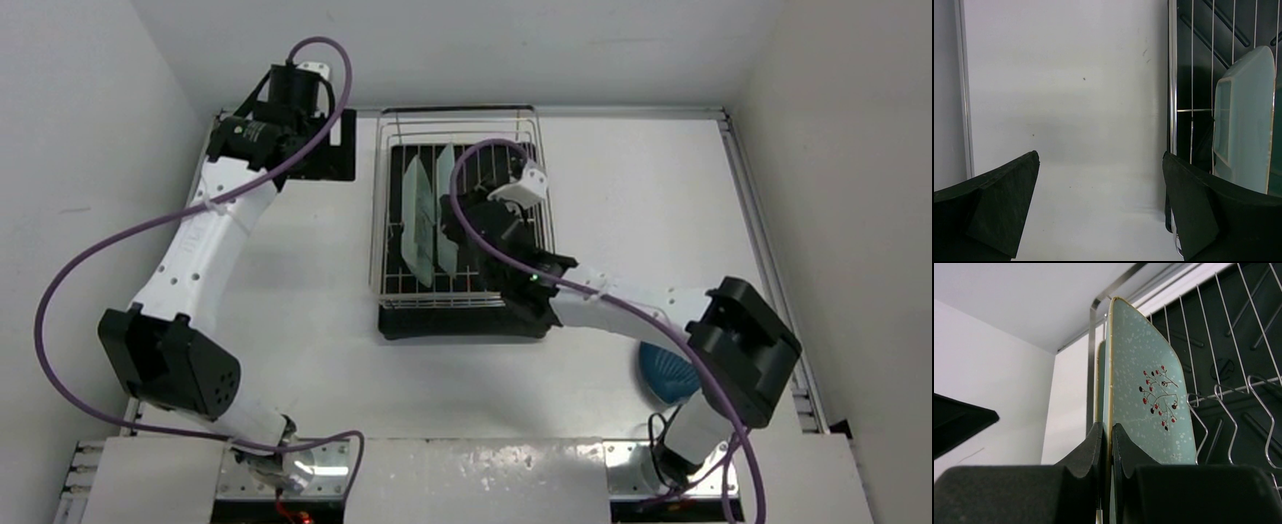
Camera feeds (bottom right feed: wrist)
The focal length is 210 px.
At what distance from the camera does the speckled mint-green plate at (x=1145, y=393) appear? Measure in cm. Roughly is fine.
I'd say 20 cm.
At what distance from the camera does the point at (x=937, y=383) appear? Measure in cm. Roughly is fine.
It's about 58 cm away.
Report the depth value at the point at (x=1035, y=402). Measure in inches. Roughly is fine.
31 in or so.
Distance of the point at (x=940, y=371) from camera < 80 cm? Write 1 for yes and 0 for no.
1
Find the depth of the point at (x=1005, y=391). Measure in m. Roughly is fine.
Estimated at 0.71 m.
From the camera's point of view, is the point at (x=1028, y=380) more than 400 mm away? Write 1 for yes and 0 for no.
1
